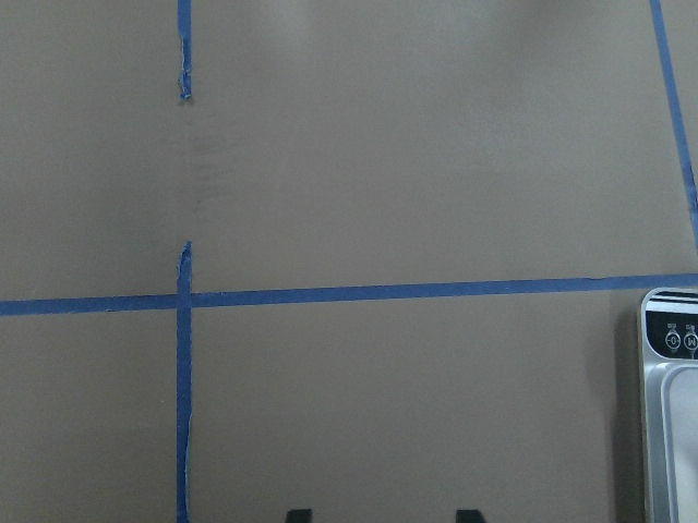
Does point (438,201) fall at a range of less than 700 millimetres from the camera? yes
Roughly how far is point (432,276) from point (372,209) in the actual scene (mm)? about 66 millimetres
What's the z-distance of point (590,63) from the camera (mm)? about 423 millimetres
